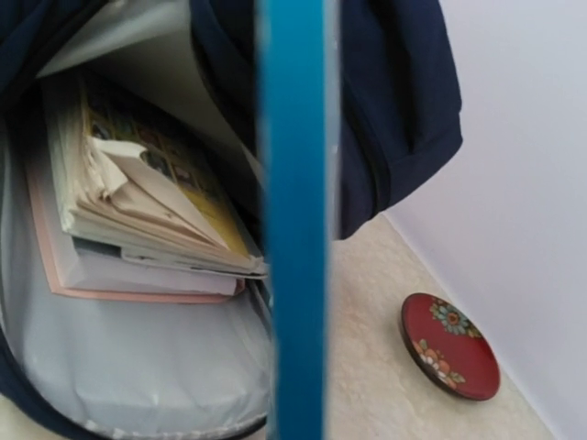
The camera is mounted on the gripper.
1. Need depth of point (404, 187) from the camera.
0.26 m or so.
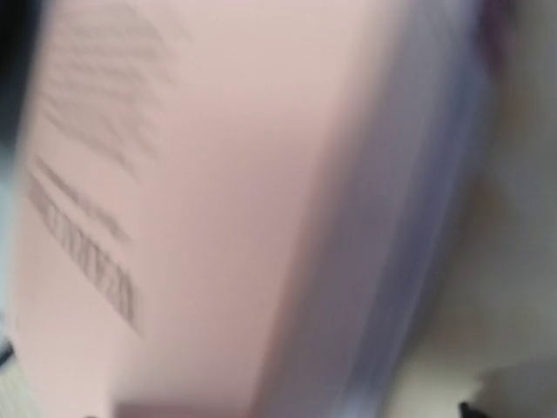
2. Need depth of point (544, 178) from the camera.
0.08 m or so.
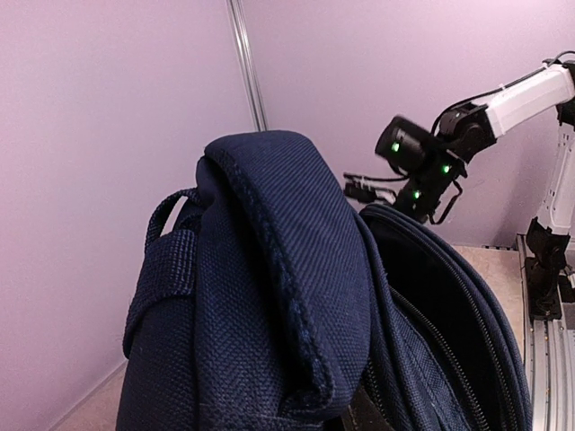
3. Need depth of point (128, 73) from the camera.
0.56 m or so.
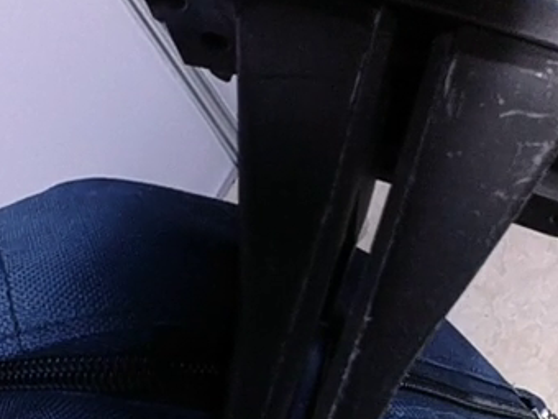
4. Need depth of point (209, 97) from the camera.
0.92 m or so.
